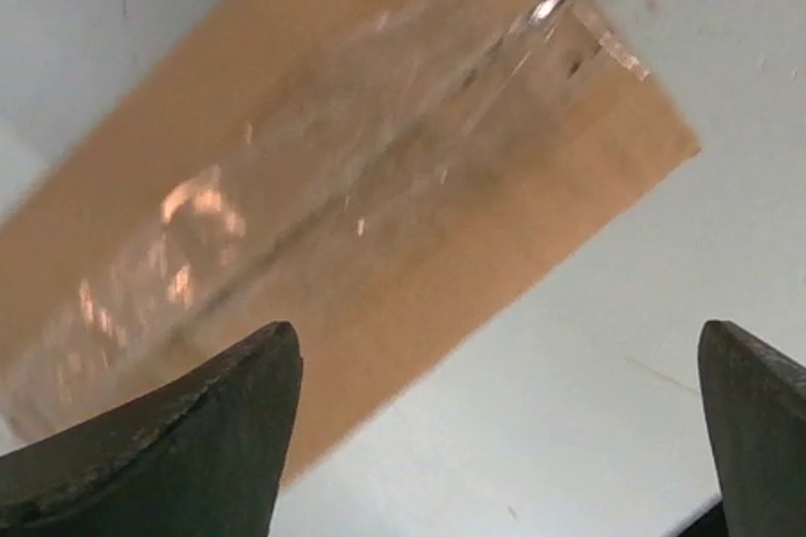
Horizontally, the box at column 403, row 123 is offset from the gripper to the left.
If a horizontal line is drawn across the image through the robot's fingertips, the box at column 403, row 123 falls above it.
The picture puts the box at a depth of 7.0 inches.
